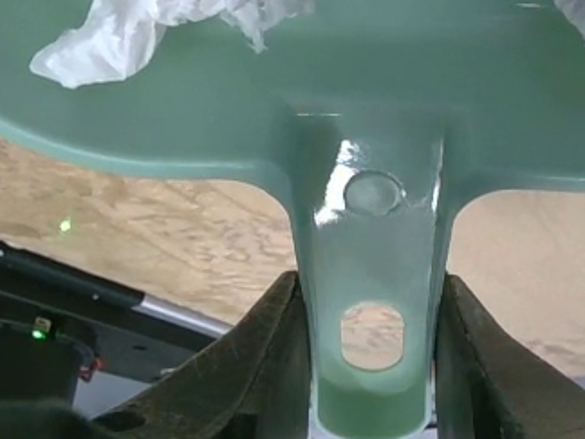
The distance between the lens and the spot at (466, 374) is 9.1cm.
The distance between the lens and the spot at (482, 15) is 12.0cm.
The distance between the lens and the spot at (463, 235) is 22.7cm.
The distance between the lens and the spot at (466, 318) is 11.0cm.
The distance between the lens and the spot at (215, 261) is 26.6cm.
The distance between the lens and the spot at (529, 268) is 24.6cm.
